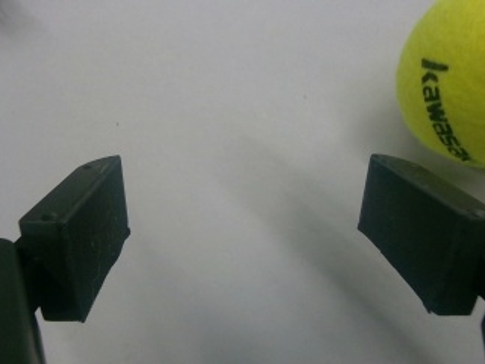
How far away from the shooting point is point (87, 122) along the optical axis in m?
0.20

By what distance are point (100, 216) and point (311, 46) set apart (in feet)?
0.49

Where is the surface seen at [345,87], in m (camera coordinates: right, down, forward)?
(0.051, -0.047, 0.167)

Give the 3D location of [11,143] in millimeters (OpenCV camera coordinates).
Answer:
(-161, -27, 218)

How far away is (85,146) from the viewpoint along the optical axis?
0.20m

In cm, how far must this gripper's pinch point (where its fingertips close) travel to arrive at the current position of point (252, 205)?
4.3

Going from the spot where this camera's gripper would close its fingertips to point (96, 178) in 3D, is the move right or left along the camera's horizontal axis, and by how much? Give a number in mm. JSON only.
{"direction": "left", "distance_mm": 40}

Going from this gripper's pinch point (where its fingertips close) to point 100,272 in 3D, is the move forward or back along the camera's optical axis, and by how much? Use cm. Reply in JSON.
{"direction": "back", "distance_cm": 3.0}

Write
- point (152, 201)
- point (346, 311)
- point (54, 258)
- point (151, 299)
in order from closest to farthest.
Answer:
1. point (54, 258)
2. point (346, 311)
3. point (151, 299)
4. point (152, 201)

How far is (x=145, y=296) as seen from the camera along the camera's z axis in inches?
5.95

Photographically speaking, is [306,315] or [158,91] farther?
[158,91]

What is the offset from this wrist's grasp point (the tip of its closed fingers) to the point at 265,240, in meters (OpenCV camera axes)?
(0.009, 0.019, 0.034)

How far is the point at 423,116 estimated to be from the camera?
115mm

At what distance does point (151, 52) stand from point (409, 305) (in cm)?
20.0

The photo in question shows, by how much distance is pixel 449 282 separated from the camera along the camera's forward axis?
75mm

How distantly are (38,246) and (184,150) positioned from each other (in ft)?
0.38

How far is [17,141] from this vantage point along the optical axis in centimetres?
21.7

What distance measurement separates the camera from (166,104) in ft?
0.63

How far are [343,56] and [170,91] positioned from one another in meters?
0.10

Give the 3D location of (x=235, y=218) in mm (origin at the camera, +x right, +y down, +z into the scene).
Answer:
(-3, 17, 155)

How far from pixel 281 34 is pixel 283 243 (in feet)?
0.40

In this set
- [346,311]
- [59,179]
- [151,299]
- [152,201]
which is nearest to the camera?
[346,311]

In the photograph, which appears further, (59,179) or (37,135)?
(37,135)

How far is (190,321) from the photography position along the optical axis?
0.464ft

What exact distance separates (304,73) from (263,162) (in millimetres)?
55

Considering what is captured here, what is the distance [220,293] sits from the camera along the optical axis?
0.14 meters

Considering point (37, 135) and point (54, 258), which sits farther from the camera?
point (37, 135)
